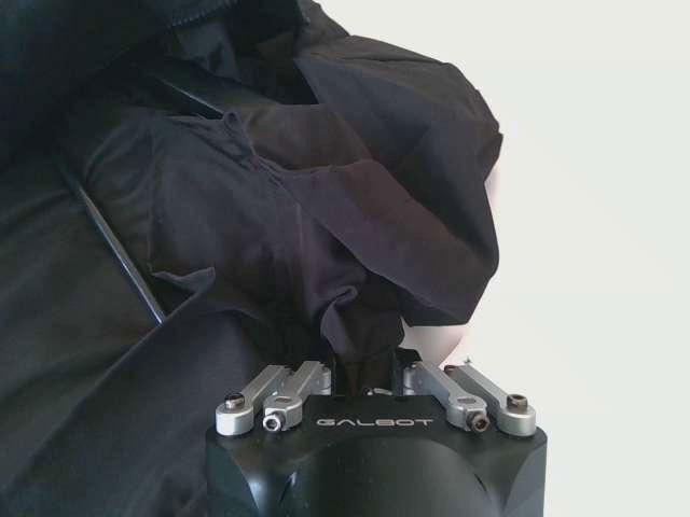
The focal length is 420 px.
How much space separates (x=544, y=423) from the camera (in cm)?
23.1
